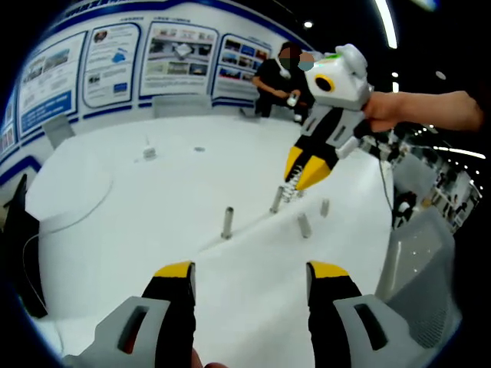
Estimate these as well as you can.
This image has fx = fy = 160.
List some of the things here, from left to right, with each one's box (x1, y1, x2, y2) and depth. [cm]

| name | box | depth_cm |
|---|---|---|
| gray chair | [152, 94, 212, 118] | 83.4 |
| information poster | [213, 35, 270, 100] | 188.3 |
| metal cylinder | [221, 207, 234, 239] | 23.9 |
| metal cylinder | [270, 186, 284, 214] | 31.3 |
| metal cylinder | [298, 213, 312, 238] | 29.5 |
| small white object | [321, 199, 329, 218] | 35.4 |
| small white object | [335, 136, 359, 159] | 15.8 |

